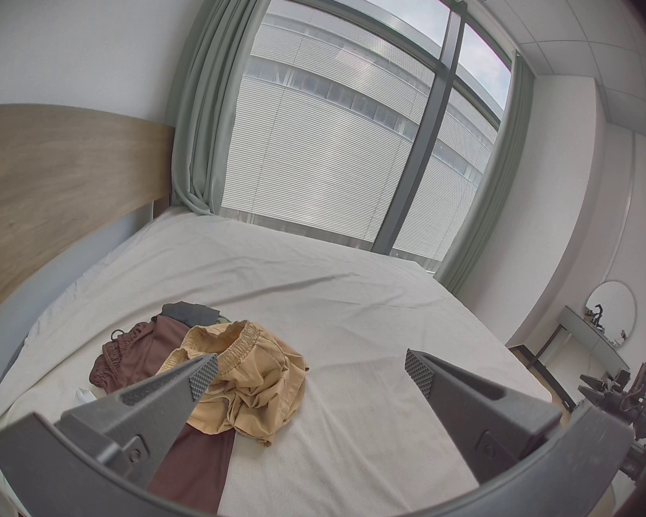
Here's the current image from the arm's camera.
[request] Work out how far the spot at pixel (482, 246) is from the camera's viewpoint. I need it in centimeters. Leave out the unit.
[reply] 178.2
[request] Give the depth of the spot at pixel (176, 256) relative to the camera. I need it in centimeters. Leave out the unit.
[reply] 64.1
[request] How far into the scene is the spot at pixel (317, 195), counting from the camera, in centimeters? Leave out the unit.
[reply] 138.7
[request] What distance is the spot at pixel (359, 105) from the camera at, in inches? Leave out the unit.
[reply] 45.7
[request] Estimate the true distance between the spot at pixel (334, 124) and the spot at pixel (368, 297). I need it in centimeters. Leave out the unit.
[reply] 110.5
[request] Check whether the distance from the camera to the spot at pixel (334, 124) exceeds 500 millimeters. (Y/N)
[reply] Y
